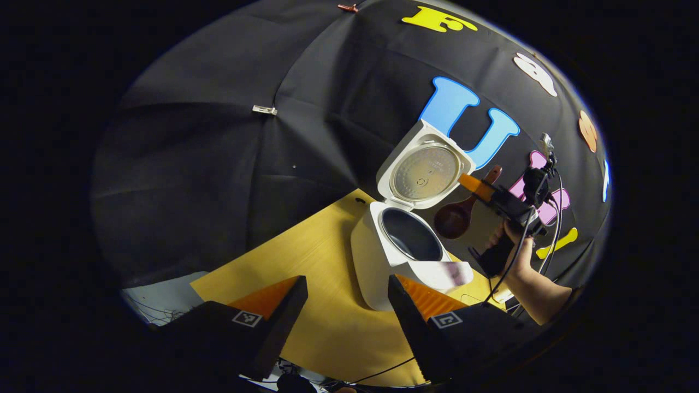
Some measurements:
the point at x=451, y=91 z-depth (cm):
38
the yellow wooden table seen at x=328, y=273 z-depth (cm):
37
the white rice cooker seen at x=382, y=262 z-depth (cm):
30
